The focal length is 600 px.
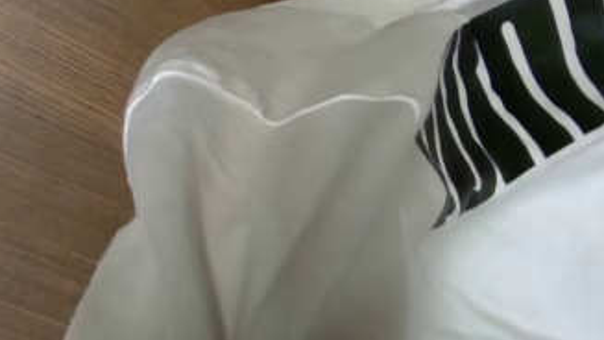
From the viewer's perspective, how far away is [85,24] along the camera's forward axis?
0.286m

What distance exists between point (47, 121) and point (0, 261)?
0.239ft

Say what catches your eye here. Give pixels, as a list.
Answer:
- sleeve (255, 278)

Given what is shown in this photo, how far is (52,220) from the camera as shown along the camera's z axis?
28.5 centimetres

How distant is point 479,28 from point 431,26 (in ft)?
0.092

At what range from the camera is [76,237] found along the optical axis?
0.289 metres

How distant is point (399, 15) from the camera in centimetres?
31.9

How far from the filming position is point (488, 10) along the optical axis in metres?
0.330

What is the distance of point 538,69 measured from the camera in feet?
1.092

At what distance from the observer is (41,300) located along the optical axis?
28.5 centimetres

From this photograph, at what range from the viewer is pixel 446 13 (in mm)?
323

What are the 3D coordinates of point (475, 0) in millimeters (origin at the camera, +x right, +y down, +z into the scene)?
(90, -89, 328)

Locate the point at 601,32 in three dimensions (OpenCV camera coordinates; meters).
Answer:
(0.161, -0.074, 0.343)
